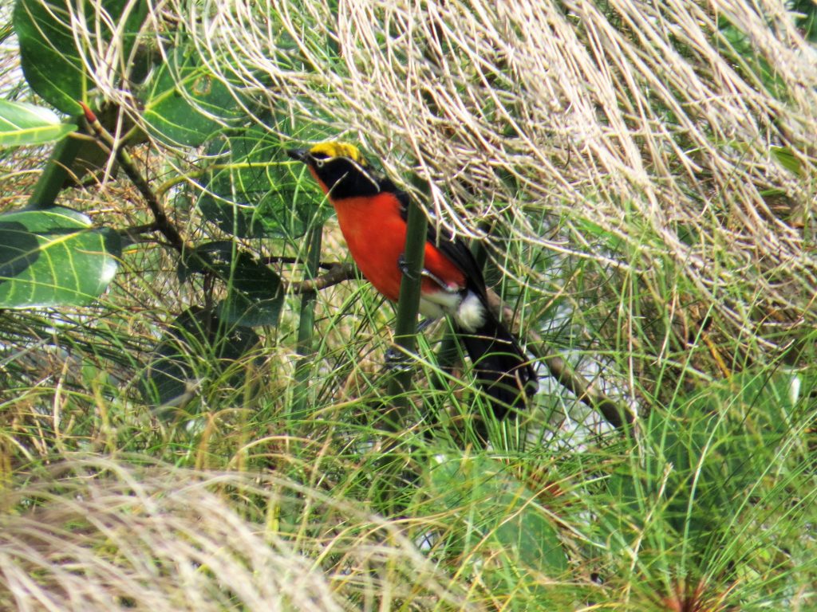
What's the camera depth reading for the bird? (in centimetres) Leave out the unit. 95.6
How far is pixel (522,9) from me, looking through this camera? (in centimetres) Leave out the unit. 68.4
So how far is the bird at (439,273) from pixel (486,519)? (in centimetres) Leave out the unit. 33.7
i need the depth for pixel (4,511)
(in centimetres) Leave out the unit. 59.4
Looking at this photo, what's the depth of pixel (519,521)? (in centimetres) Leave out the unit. 63.3
